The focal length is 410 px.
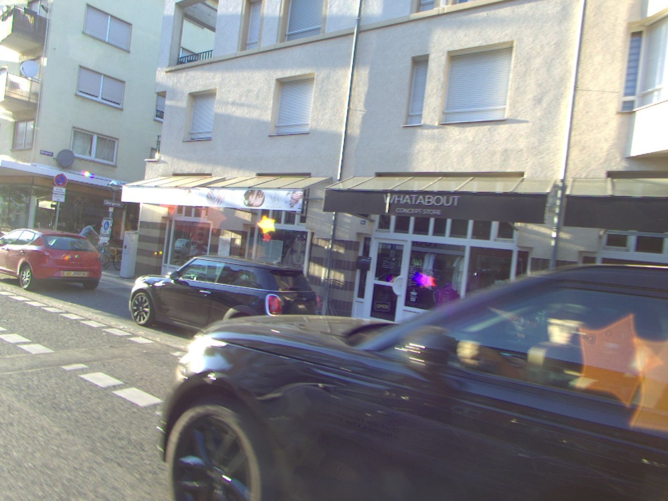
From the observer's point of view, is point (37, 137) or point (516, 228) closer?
point (516, 228)

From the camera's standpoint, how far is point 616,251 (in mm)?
8016

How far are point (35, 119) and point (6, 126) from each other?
11.0ft

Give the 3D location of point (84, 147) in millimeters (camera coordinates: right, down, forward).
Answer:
(-13240, -5264, 21758)

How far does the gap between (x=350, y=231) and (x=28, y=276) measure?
7843mm

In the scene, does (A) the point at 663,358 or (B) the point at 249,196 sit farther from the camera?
(B) the point at 249,196

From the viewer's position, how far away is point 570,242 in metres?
8.18

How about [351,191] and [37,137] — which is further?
[37,137]

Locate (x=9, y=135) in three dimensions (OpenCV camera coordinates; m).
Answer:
(-17.34, -5.91, 21.84)

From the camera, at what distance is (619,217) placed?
668 centimetres

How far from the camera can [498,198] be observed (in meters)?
7.63

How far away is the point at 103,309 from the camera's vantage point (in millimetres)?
8615

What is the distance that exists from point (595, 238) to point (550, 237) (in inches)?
29.8

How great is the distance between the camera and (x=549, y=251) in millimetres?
8353

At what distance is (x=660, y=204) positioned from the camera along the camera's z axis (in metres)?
6.43

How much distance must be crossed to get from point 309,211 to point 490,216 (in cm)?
516

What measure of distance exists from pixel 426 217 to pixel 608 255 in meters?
3.51

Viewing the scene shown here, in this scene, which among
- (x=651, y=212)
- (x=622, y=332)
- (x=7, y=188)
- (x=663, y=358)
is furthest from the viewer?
(x=7, y=188)

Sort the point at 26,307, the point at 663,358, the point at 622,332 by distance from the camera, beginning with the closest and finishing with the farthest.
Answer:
1. the point at 622,332
2. the point at 663,358
3. the point at 26,307

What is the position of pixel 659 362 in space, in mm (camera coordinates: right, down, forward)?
(1960, 651, 2506)

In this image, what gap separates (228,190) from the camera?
36.9 feet

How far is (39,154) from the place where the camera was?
2015cm

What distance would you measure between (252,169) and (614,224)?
935 cm
